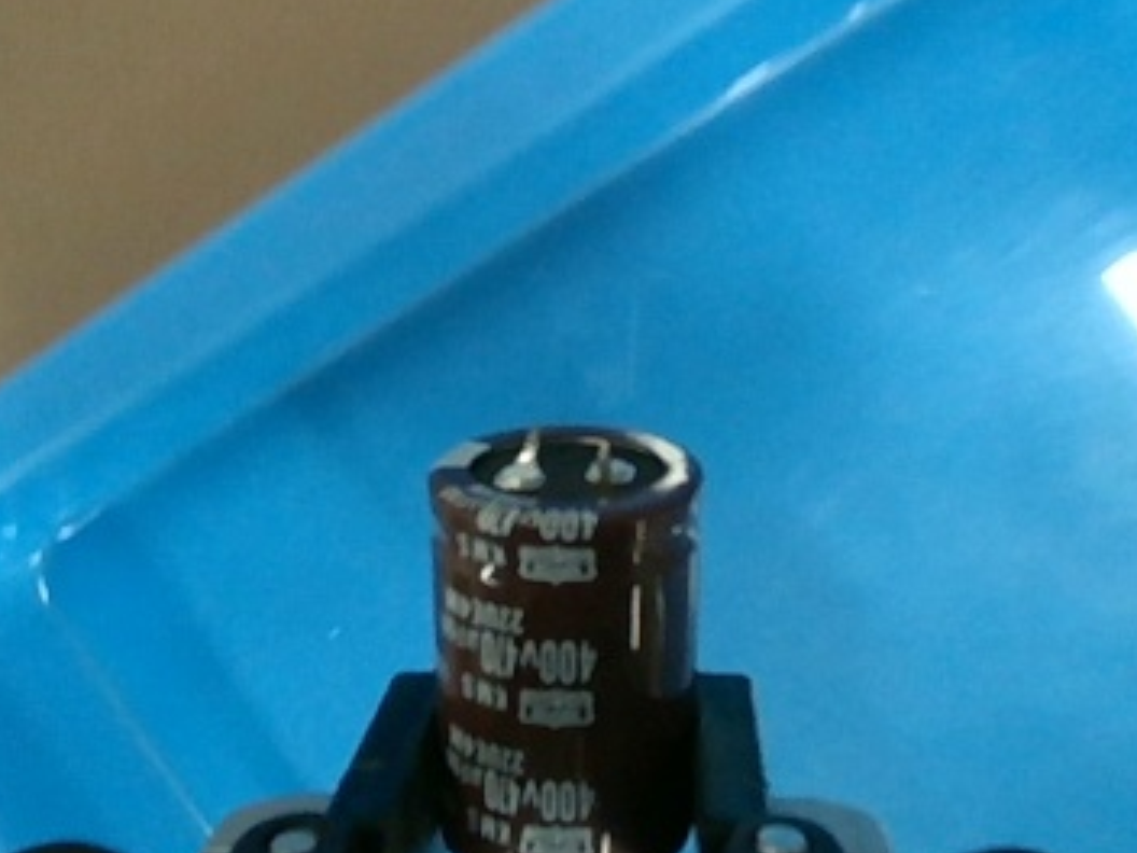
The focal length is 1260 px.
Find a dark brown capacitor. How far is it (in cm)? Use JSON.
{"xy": [557, 644], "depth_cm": 12.4}
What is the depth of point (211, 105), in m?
0.205
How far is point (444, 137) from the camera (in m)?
0.167
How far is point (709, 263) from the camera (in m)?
0.195
